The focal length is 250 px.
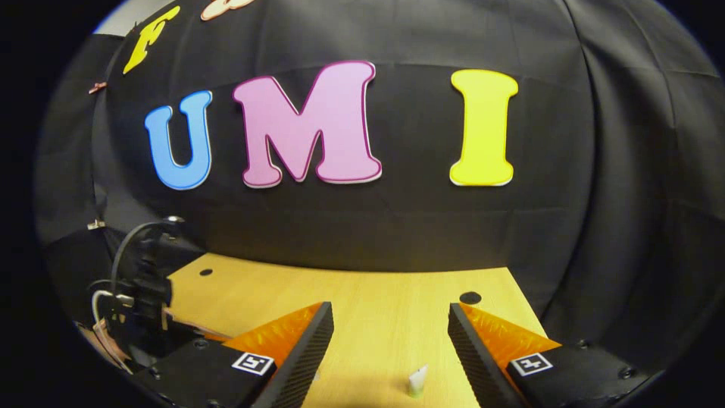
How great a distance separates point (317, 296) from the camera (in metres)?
0.582

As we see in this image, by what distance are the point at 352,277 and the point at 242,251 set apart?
0.371 meters

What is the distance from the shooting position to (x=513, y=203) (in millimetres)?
503

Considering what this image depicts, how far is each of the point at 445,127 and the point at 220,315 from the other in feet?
2.462

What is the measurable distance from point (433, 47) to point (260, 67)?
15.54 inches

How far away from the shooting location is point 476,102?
0.426 m

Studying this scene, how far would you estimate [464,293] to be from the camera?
0.524m

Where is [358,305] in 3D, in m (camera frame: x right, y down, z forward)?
(-0.014, 0.277, 0.540)

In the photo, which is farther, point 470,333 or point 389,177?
point 389,177

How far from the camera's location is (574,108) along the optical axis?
0.385 m

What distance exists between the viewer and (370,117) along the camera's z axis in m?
0.468

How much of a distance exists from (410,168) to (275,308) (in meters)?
0.507

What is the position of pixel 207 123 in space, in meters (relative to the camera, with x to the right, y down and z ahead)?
(-0.416, -0.234, 0.507)

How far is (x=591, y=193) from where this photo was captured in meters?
0.444

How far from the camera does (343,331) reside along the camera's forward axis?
454 millimetres

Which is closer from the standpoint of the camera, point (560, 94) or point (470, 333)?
point (470, 333)

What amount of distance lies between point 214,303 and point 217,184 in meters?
0.378

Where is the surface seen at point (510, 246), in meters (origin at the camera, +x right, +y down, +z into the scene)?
(0.397, 0.132, 0.555)

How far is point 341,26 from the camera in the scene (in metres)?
0.400

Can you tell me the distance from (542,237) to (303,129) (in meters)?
0.691

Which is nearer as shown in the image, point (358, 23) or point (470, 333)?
point (470, 333)
